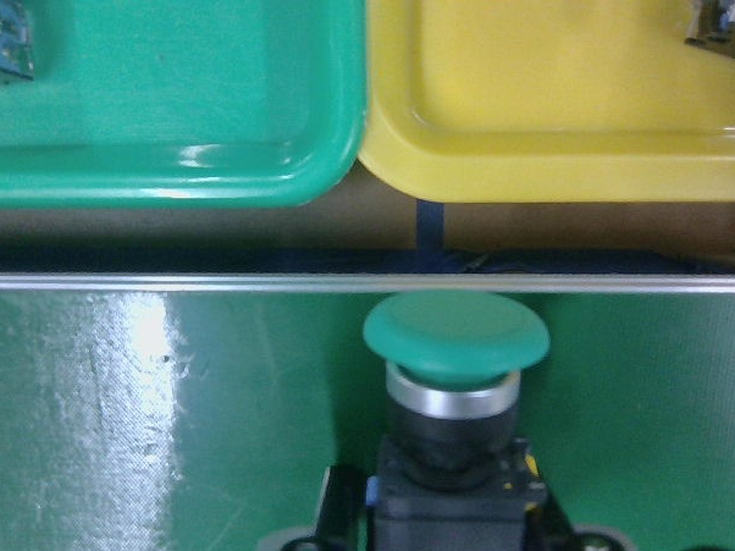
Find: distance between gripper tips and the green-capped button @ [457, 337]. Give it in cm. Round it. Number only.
6
